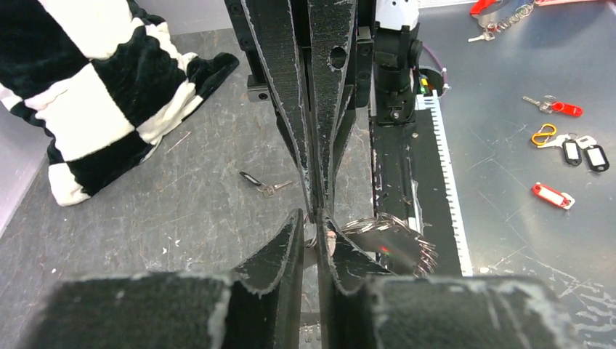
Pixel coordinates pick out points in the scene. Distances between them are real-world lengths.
line length the point at 272,129 to the point at 463,70: 40cm
line length the point at 258,195 to the point at 30,296: 41cm
line length the point at 513,113 to the point at 154,142: 69cm
the point at 272,129 depth from viewpoint: 63cm
camera range to the point at 154,142: 64cm
the point at 513,113 distance to camera: 56cm
